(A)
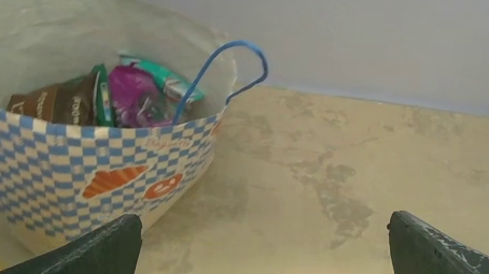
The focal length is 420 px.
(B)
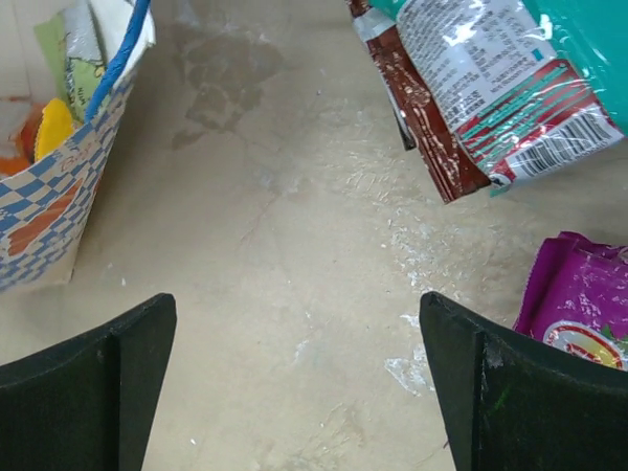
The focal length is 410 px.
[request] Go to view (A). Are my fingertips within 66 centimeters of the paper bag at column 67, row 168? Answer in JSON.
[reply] {"value": true}
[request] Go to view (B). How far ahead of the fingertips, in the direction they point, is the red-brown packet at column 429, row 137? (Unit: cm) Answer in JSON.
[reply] {"value_cm": 9.3}
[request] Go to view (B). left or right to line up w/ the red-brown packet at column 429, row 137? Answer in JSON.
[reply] {"value": "right"}
